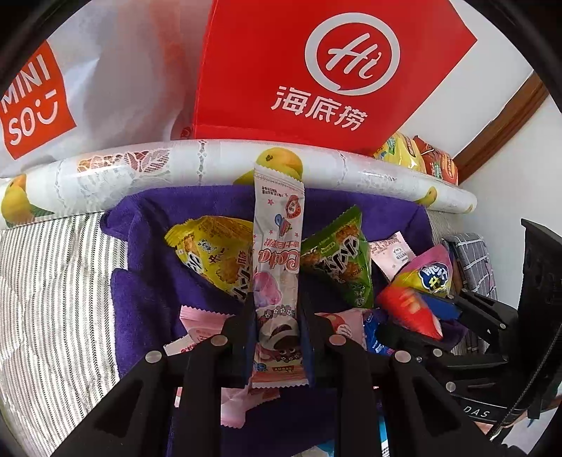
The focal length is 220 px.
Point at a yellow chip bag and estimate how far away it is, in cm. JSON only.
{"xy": [211, 245], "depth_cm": 12.4}
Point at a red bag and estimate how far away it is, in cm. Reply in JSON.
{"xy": [311, 72], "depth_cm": 13.0}
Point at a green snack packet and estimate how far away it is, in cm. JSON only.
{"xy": [336, 251], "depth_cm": 16.3}
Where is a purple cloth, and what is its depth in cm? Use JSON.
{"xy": [149, 292], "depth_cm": 11.9}
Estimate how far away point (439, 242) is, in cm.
31.9
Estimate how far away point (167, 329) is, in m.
0.125
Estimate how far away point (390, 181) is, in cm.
21.4
